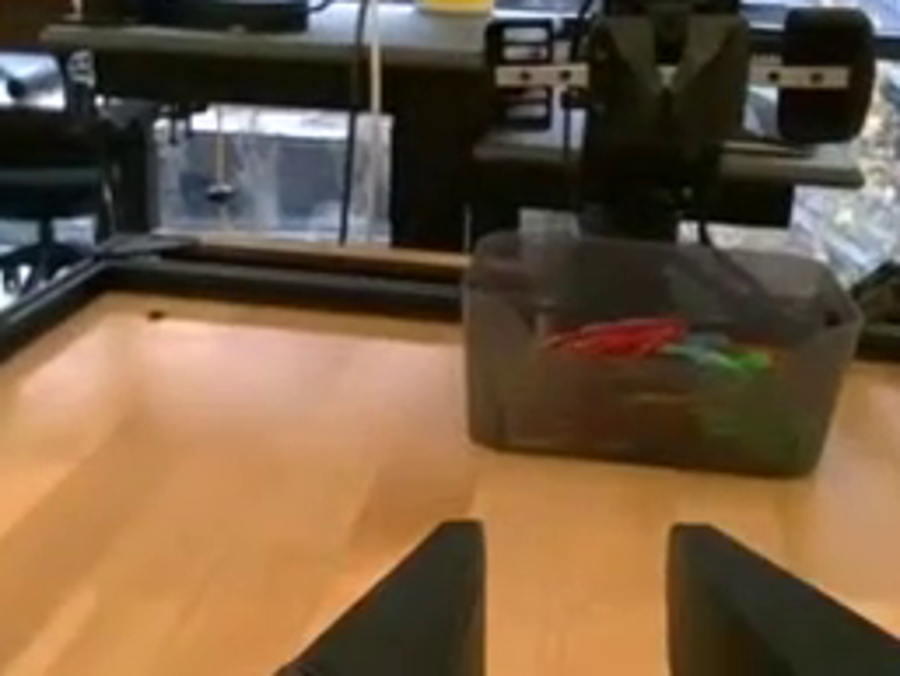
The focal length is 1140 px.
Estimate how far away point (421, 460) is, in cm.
56.1
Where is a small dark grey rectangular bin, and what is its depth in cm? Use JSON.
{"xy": [660, 352], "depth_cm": 55.0}
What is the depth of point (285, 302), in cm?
77.8
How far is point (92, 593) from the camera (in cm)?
43.3
